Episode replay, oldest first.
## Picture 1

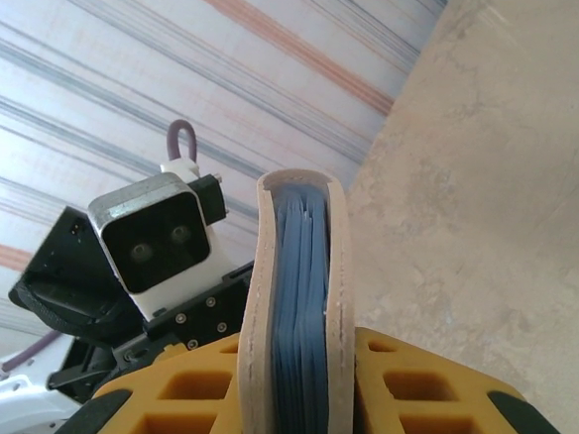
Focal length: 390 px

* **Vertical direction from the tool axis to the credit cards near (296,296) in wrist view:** Up.
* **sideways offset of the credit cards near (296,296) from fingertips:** 0.003 m left.
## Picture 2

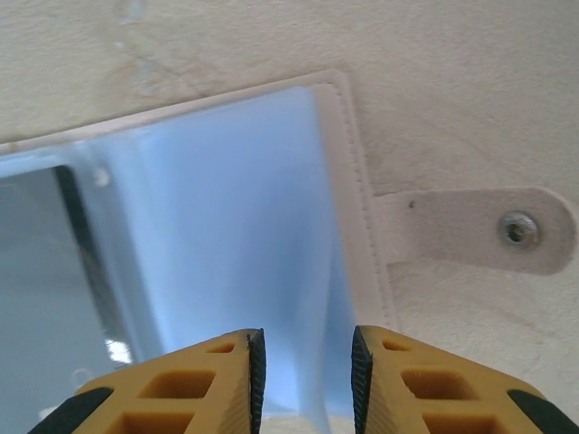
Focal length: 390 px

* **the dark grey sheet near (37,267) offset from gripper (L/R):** 0.081 m left.
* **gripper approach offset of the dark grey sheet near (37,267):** 0.024 m.
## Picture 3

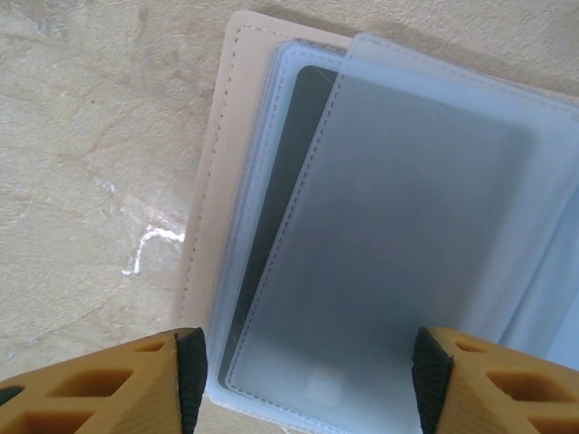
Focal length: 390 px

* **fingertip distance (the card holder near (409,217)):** 0.039 m.
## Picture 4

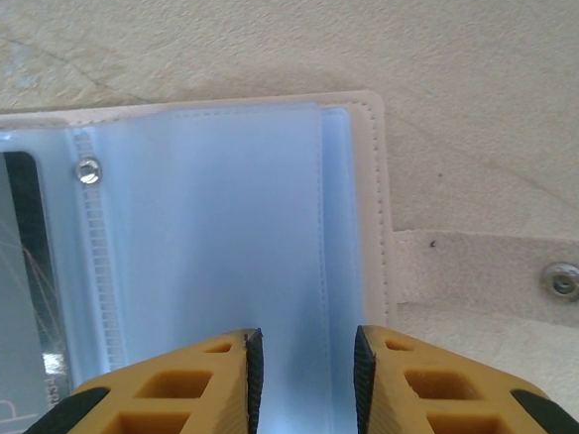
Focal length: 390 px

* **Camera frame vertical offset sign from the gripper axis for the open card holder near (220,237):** Up.
